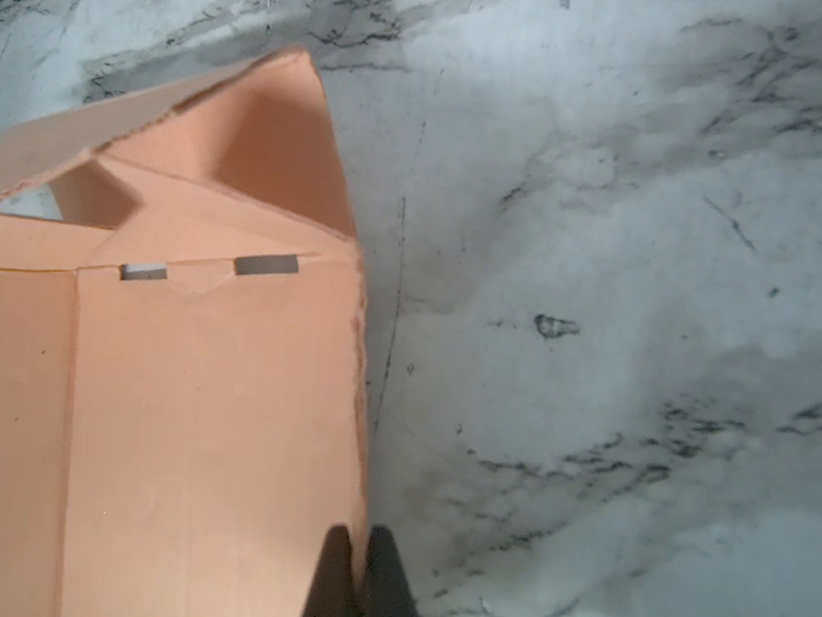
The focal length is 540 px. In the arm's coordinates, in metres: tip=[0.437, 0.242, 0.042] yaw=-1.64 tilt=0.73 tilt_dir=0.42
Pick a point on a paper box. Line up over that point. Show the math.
Paper box: pixel (117, 455)
Spot straight below the gripper: (418, 522)
Gap right in the picture ≈ -0.081 m
Gap up in the picture ≈ 0.008 m
Picture right, in the arm's axes = (cos(yaw), sin(yaw)) = (cos(-1.64), sin(-1.64)) = (-0.069, -0.998)
Picture up, in the arm's axes = (-sin(yaw), cos(yaw)) = (0.998, -0.069)
Move = gap right × picture right + gap up × picture up = -0.081 × (-0.069, -0.998) + 0.008 × (0.998, -0.069) = (0.014, 0.080) m
New position = tip + move = (0.437, 0.242) + (0.014, 0.080) = (0.451, 0.322) m
Length of the move = √(0.014² + 0.080²) = 0.081 m
Lined up before the move (within 0.02 m)? 0.081 ≥ 0.02, so no
